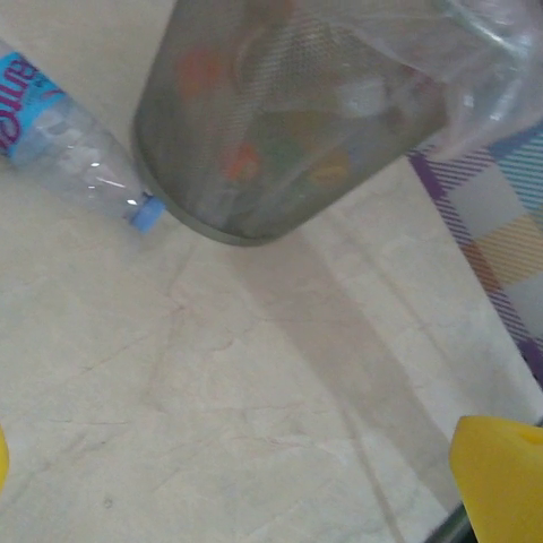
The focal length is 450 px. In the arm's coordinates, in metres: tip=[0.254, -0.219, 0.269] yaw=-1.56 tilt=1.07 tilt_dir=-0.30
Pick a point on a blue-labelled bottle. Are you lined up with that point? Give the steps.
Blue-labelled bottle: pixel (37, 125)
Spot straight below the gripper: (35, 504)
Gap right in the image: about -0.057 m
Gap up in the image: about 0.243 m
Image right, in the arm's axes = (cos(yaw), sin(yaw)) = (cos(-1.56), sin(-1.56)) = (0.011, -1.000)
Image up, in the arm's axes = (-sin(yaw), cos(yaw)) = (1.000, 0.011)
Move = gap right * image right + gap up * image up = -0.057 * (0.011, -1.000) + 0.243 * (1.000, 0.011) = (0.242, 0.060) m
Target = tip + move = (0.254, -0.219) + (0.242, 0.060) = (0.496, -0.159) m
Length of the move = sqrt(0.242^2 + 0.060^2) = 0.249 m
Lined up (within 0.02 m)? 0.249 >= 0.02, so no
